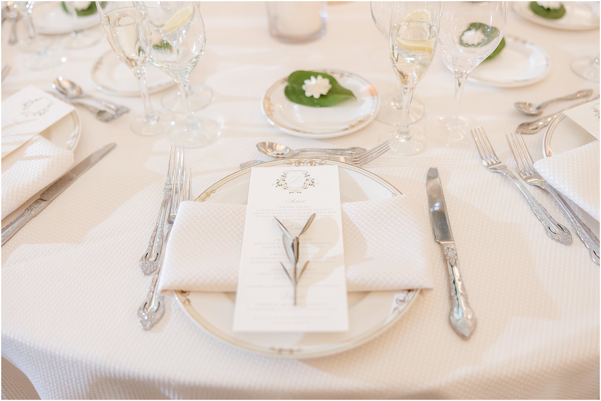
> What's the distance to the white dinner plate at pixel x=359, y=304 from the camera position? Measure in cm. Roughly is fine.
The depth is 55 centimetres.
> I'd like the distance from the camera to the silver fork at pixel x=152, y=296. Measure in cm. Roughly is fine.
That's 60 centimetres.
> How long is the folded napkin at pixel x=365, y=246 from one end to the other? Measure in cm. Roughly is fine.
close to 26 centimetres
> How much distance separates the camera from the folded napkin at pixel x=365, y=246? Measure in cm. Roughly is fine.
Roughly 60 centimetres from the viewpoint.
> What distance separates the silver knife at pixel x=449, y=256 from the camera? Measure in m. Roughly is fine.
I'd say 0.61 metres.
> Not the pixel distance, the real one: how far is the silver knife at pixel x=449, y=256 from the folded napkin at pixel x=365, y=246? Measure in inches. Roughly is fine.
Roughly 4 inches.
